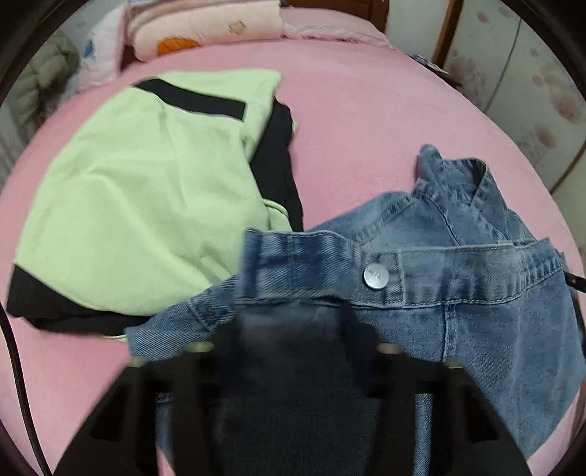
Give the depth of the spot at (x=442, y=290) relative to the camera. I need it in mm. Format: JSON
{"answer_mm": 137}

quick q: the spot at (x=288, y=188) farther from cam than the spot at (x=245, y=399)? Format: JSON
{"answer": true}

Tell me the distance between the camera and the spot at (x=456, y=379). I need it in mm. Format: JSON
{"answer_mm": 51}

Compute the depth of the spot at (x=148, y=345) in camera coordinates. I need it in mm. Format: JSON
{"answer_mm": 97}

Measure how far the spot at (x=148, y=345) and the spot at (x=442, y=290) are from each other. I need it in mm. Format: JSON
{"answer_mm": 195}

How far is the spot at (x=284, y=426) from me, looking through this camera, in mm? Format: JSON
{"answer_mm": 87}

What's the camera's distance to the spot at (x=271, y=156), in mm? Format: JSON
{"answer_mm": 144}

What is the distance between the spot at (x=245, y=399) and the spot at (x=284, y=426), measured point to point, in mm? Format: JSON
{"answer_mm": 24}

